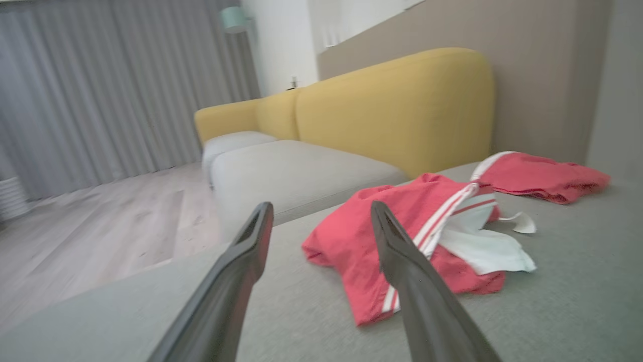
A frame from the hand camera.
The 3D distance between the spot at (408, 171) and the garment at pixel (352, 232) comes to 62.6 centimeters.
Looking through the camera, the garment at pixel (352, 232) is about 26.2 centimeters away.
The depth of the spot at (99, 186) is 280.8 centimeters.
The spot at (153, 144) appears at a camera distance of 307.4 centimeters.
